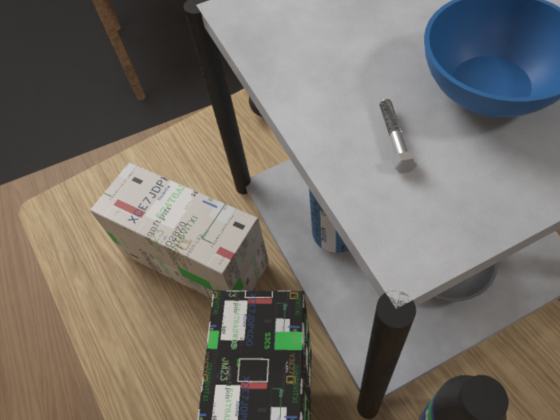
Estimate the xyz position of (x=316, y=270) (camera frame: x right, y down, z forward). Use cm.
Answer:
(3.8, 6.3, 53.8)

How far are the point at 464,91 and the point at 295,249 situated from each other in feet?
0.99

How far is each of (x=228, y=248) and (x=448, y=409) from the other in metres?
0.22

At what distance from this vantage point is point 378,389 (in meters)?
0.37

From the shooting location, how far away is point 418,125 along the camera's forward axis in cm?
32.0

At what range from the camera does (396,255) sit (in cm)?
27.6

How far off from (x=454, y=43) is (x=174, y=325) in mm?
376

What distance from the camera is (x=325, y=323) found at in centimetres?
50.8

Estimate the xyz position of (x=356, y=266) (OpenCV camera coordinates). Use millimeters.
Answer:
(80, 59, 536)

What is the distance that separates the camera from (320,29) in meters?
0.37

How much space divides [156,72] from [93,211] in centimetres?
136.2

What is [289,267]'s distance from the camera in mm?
556

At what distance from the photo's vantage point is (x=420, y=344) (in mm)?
489

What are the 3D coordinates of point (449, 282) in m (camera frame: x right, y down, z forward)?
(0.089, 0.038, 0.270)

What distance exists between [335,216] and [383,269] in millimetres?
41

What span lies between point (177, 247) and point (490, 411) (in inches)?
11.14

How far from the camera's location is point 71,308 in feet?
1.82

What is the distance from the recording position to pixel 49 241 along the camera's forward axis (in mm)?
602
